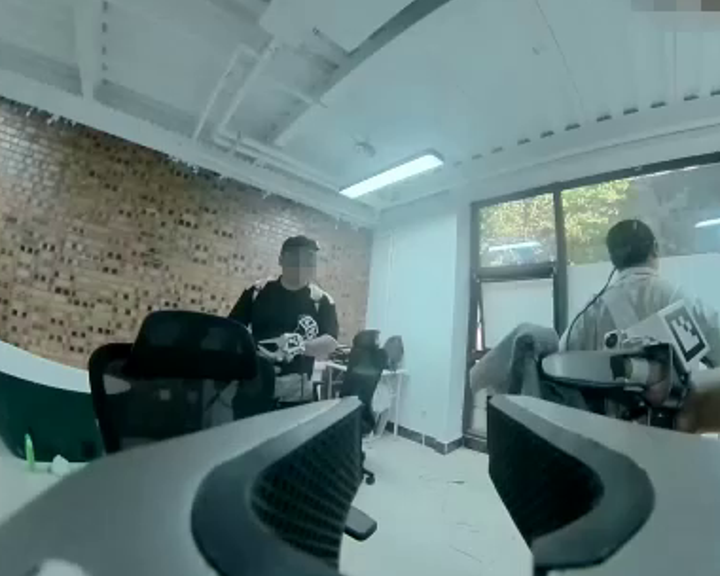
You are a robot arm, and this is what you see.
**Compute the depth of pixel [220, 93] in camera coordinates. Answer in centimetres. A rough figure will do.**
It's roughly 214 cm from the lens.

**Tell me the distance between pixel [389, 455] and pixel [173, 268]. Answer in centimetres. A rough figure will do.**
That's roughly 266 cm.

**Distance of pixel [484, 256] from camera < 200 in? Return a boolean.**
true

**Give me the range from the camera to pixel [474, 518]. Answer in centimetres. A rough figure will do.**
155 cm.

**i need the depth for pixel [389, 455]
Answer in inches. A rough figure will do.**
Roughly 102 in.

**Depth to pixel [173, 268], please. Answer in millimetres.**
Its depth is about 2558 mm.

